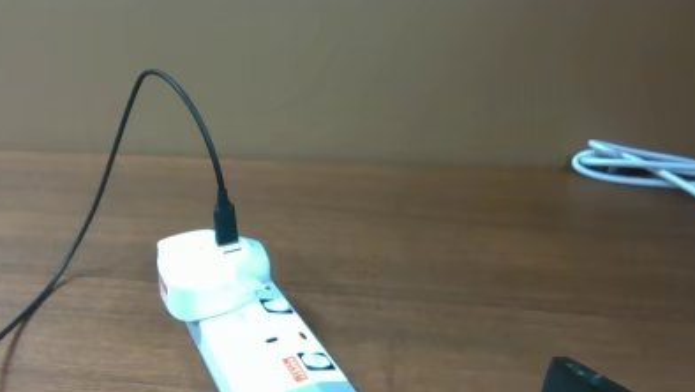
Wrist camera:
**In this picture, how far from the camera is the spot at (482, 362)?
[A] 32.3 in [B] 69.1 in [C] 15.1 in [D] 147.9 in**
C

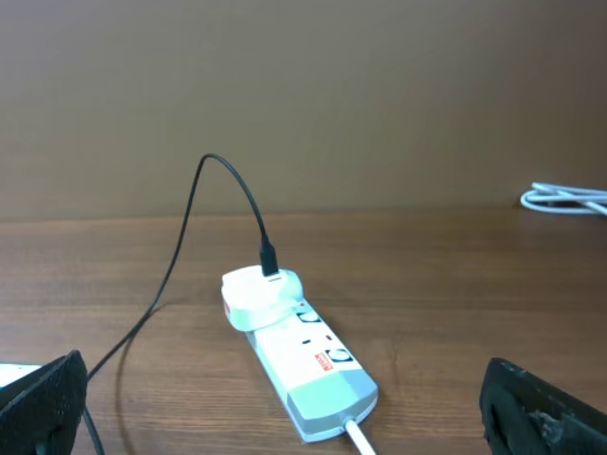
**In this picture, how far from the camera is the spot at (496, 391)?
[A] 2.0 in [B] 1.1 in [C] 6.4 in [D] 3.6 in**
D

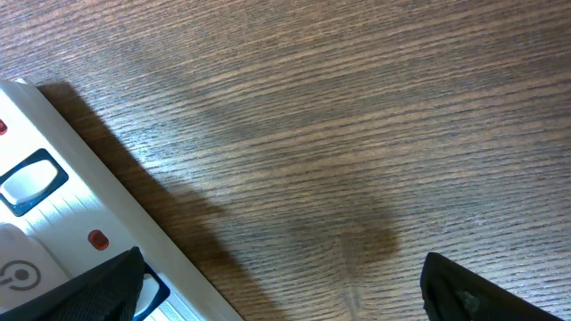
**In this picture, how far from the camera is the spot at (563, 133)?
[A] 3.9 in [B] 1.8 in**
A

